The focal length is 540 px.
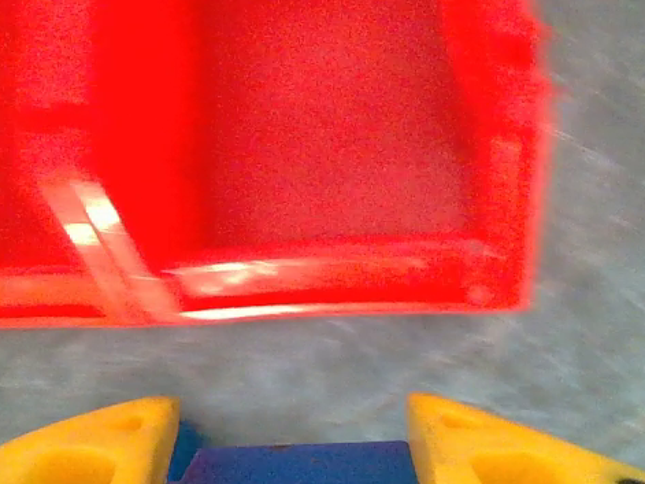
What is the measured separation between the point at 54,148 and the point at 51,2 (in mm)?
43

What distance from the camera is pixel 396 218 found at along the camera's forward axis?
19.6 centimetres

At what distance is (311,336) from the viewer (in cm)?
19.9

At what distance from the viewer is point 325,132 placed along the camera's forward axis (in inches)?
8.07

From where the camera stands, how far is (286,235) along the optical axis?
203mm

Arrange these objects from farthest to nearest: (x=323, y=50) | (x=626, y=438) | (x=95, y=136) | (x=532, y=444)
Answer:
1. (x=323, y=50)
2. (x=626, y=438)
3. (x=95, y=136)
4. (x=532, y=444)

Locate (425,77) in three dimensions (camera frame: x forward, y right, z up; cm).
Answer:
(20.0, 3.8, 6.2)

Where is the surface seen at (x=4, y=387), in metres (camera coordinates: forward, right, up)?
(0.222, -0.135, -0.062)

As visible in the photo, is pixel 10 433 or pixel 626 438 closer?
pixel 626 438

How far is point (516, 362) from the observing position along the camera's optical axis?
18.4 centimetres

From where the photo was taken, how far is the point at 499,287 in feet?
0.495

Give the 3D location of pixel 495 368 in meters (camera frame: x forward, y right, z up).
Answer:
(0.185, 0.058, -0.042)

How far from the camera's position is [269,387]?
0.200 metres

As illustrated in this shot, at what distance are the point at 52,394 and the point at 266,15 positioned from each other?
17.9 centimetres

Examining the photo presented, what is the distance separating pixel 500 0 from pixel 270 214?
114mm

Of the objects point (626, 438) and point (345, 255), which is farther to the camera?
point (626, 438)

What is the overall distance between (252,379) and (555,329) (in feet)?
0.353

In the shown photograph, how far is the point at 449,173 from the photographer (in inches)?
7.63

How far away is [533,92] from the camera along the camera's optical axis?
0.118 meters

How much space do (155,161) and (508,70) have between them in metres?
0.109

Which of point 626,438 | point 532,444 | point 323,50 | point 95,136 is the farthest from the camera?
point 323,50

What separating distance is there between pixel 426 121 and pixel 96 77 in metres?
0.115

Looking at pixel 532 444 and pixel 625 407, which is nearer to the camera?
pixel 532 444
